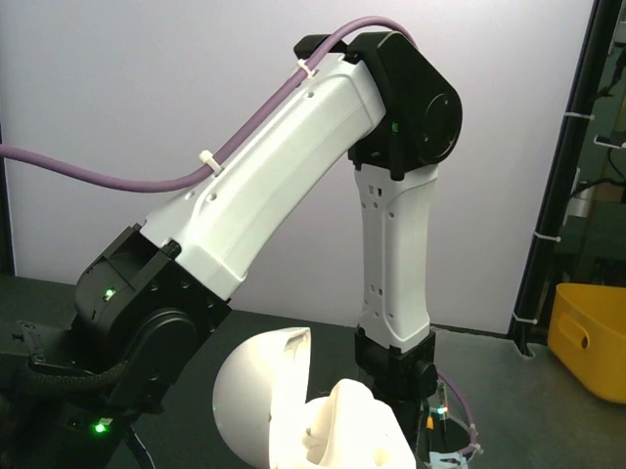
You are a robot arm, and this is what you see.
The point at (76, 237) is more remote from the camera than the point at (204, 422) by 343 mm.
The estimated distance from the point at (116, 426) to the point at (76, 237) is 714 mm.
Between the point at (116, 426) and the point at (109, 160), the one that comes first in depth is the point at (116, 426).
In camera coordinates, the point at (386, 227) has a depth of 381 mm.
